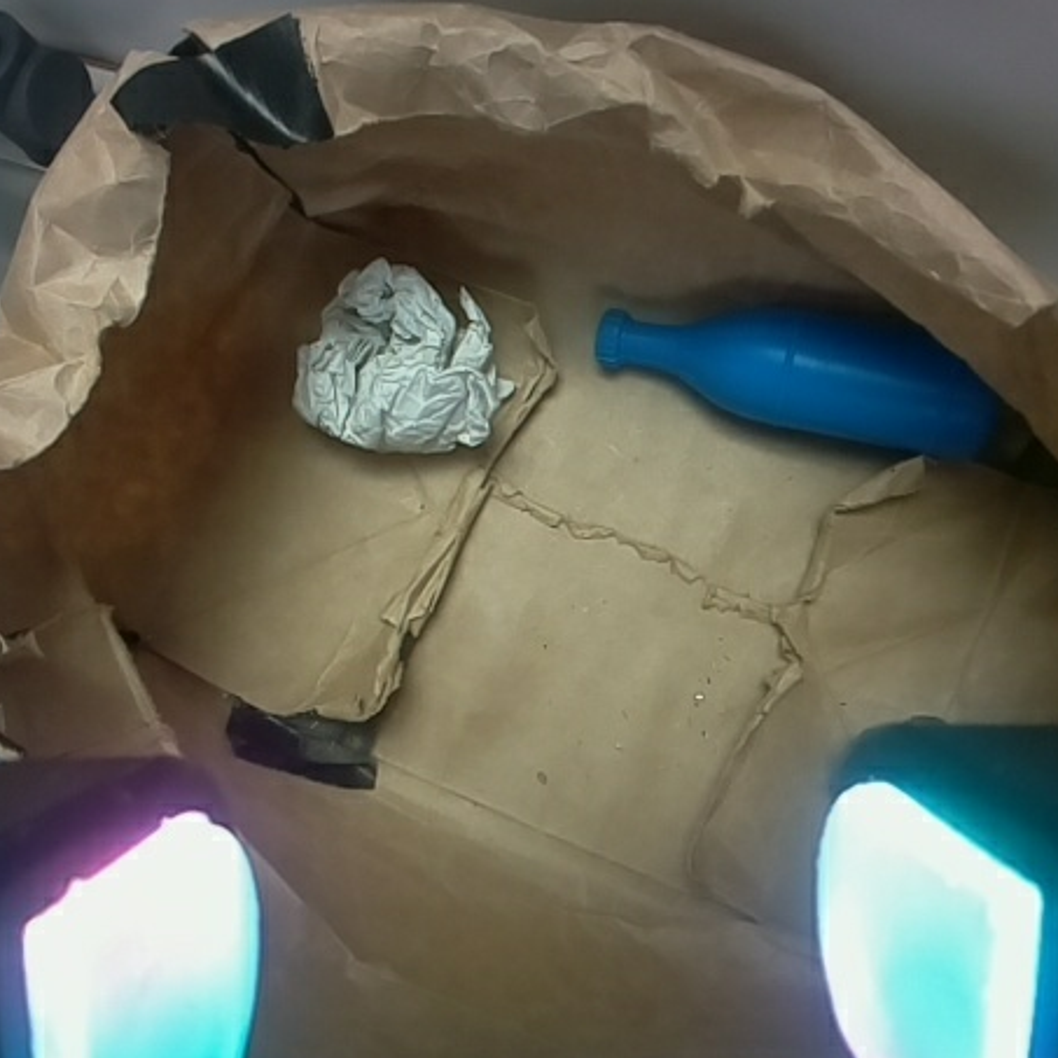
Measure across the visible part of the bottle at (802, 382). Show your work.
Real size ≈ 3.4 cm
Opposite edges: (792, 431), (817, 309)
Size in the image = √((817 − 792)² + (431 − 309)²) = 125 px
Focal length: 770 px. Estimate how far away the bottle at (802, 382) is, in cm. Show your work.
Distance = focal length × real size ÷ size in the image = 770 × 3.4 ÷ 125 = 20.9 cm
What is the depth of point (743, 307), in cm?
22.2
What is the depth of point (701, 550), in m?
0.24
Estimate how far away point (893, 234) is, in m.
0.14
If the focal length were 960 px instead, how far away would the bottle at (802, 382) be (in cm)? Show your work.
Distance = focal length × real size ÷ size in the image = 960 × 3.4 ÷ 125 = 26.1 cm
